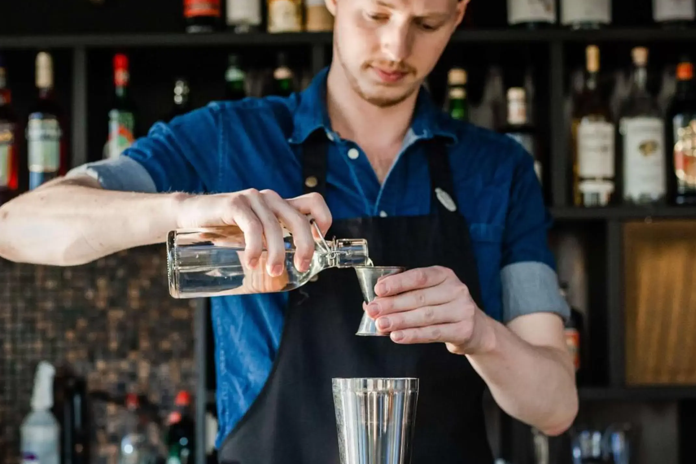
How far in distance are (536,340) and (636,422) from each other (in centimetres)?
104

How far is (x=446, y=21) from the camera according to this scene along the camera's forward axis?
180 centimetres

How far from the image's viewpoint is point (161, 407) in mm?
2712

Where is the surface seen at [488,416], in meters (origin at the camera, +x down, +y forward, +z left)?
(0.43, 2.67, -0.33)

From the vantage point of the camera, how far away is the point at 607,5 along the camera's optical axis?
8.28 feet

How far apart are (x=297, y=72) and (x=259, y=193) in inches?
58.6

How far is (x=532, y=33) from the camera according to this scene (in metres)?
2.46

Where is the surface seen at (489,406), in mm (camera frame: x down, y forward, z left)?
(403, 2658, -327)

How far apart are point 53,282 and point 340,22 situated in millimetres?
1278

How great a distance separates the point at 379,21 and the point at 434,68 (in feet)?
3.00

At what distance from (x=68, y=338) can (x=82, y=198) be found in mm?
1309

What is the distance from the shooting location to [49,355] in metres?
2.75

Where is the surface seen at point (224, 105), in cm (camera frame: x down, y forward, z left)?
(-20, 186, 20)

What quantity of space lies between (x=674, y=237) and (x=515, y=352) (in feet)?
3.47

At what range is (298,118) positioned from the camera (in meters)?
1.84

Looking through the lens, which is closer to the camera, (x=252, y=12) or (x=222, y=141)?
(x=222, y=141)

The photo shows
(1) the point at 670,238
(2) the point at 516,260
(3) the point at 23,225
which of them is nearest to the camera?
(3) the point at 23,225

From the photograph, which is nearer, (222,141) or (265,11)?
(222,141)

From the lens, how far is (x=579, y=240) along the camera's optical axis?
2724 millimetres

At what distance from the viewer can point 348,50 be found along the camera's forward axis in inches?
69.3

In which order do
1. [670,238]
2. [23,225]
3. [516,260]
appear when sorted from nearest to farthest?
[23,225]
[516,260]
[670,238]

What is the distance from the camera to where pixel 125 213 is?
4.81ft

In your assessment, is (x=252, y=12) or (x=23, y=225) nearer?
(x=23, y=225)
